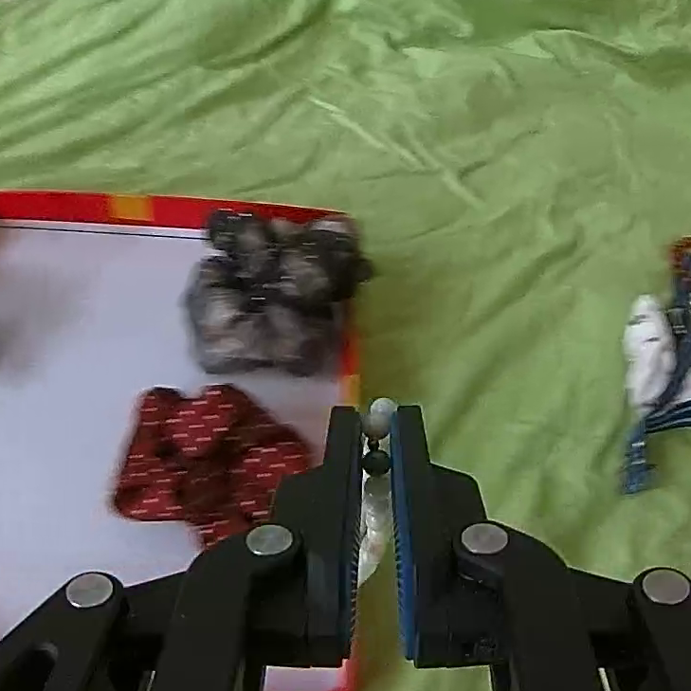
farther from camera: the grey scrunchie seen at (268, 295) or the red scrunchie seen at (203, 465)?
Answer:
Looks like the grey scrunchie.
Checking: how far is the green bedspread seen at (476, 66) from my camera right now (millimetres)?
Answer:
The green bedspread seen at (476, 66) sits about 522 millimetres away.
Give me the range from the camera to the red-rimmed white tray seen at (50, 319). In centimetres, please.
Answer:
Estimated at 29.2 centimetres.
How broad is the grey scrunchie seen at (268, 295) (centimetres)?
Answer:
8.6 centimetres
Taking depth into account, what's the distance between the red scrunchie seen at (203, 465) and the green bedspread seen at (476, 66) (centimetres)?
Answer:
Best guess: 43.6 centimetres.
